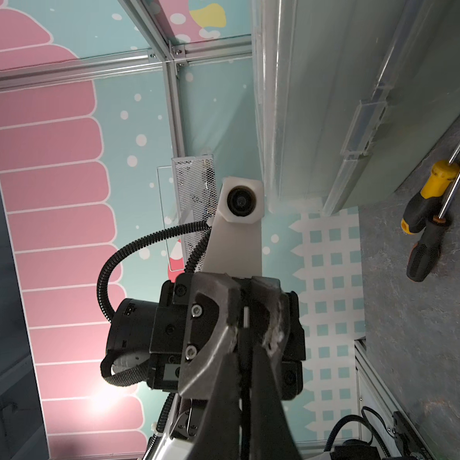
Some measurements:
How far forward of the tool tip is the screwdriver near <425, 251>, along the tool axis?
23.4 centimeters

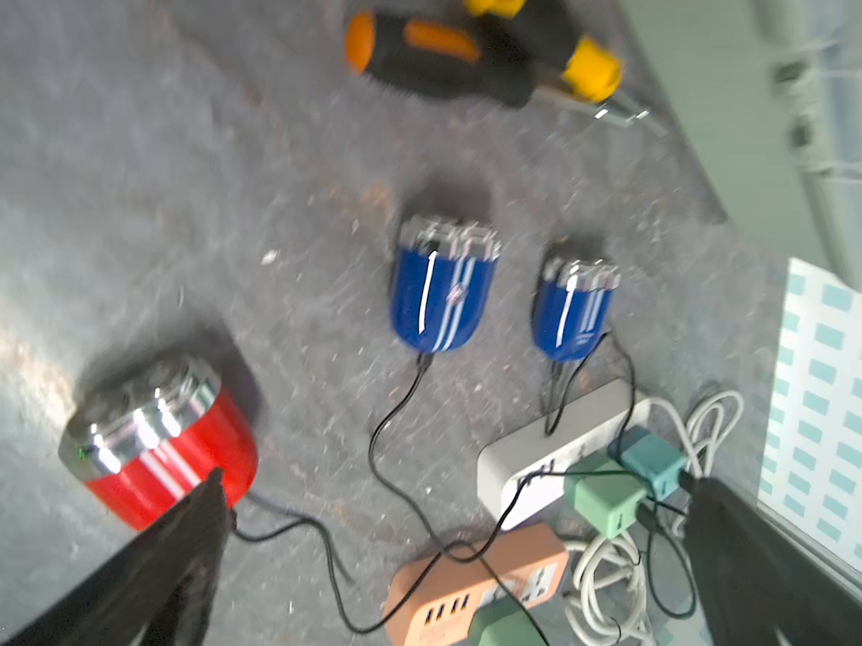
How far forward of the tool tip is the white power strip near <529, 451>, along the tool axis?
17.6 centimeters

